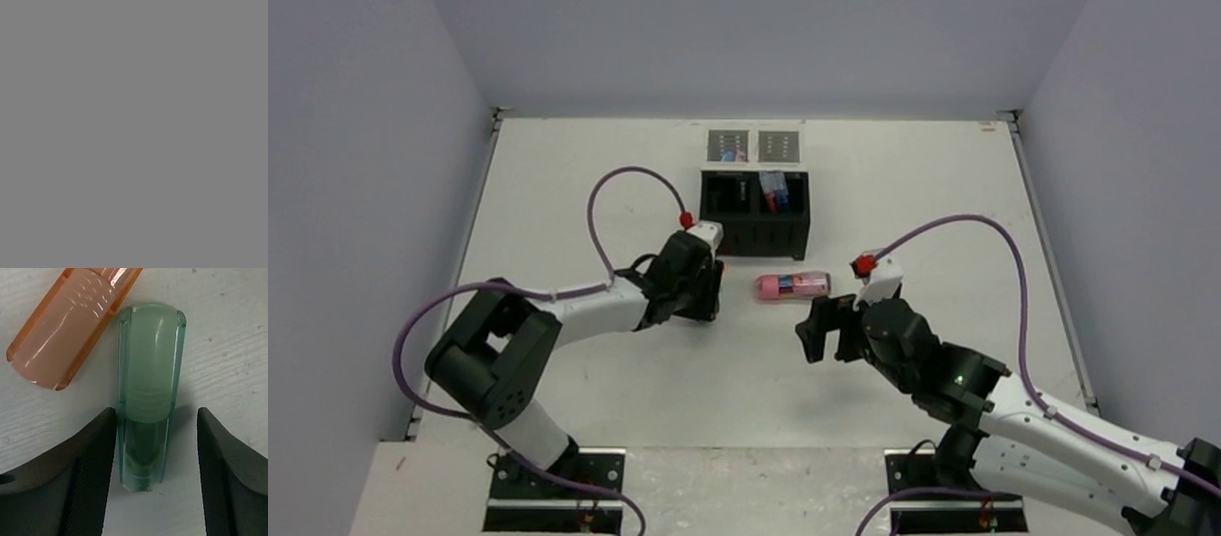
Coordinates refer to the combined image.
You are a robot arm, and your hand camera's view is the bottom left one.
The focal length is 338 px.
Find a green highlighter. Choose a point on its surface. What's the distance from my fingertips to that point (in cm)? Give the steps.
Where the fingertips would meet: pixel (152, 430), depth: about 14.8 cm
Green highlighter: pixel (149, 373), depth: about 13.7 cm
Ahead = object depth - fingertip depth = 13.7 - 14.8 = -1.1 cm
Right of the fingertips: about 0.0 cm
Down from the fingertips: about -2.5 cm
Total distance = sqrt(ahead^2 + right^2 + down^2) = sqrt((-1.1)^2 + 0.0^2 + (-2.5)^2) = 2.7 cm
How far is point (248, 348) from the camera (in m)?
0.156
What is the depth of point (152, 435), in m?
0.143
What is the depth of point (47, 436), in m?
0.150
